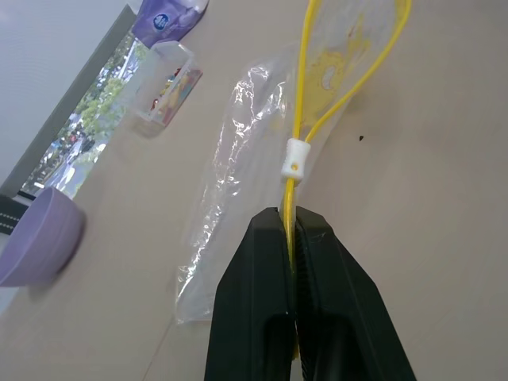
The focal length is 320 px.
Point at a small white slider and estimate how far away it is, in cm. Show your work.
Position in the image: (297, 150)
Opposite edges: (291, 178), (299, 141)
Apparent size = √((299 - 291)² + (178 - 141)²) = 38 px
Real size ≈ 1.1 cm
Distance = focal length · real size / apparent size = 320 · 1.1 / 38 = 9.3 cm
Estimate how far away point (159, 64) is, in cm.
42.5
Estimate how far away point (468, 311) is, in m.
0.10
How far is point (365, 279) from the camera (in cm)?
6.7
